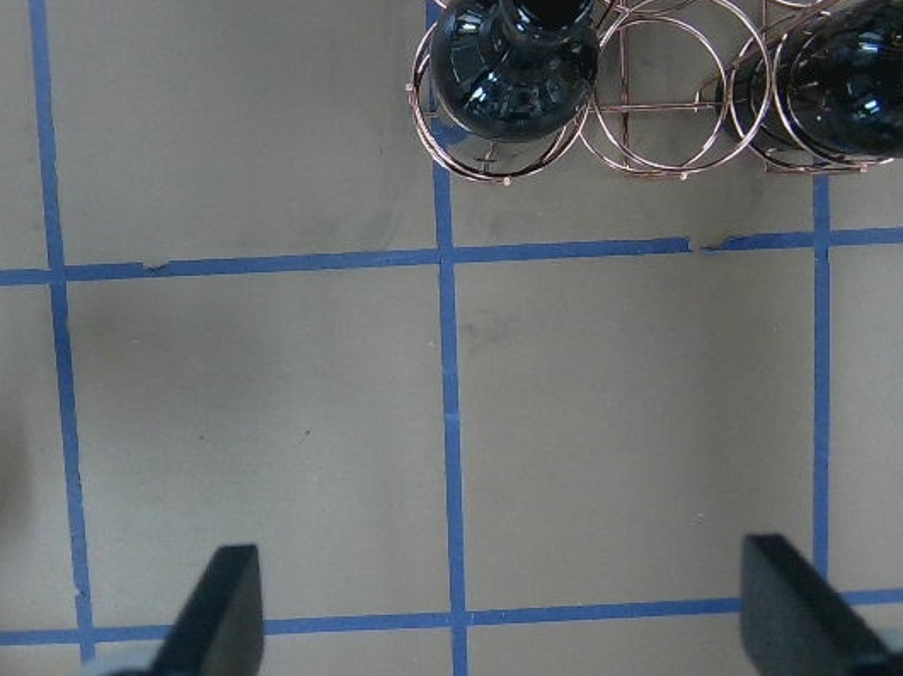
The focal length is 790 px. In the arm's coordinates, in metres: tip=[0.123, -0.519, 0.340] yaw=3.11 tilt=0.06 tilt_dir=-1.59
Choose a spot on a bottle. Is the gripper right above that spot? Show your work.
Bottle: at (525, 19)
Spot straight below the gripper: (458, 343)
Gap right in the image ≈ 0.016 m
Gap up in the image ≈ 0.131 m
Image right, in the arm's axes = (cos(yaw), sin(yaw)) = (cos(3.11), sin(3.11)) = (-1.000, 0.032)
Image up, in the arm's axes = (-sin(yaw), cos(yaw)) = (-0.032, -1.000)
Move = gap right × image right + gap up × image up = 0.016 × (-1.000, 0.032) + 0.131 × (-0.032, -1.000) = (-0.020, -0.130) m
Target = tip + move = (0.123, -0.519) + (-0.020, -0.130) = (0.103, -0.649) m
Distance to move = √((-0.020)² + (-0.130)²) = 0.132 m
Lined up (within 0.02 m)? 0.132 ≥ 0.02, so no
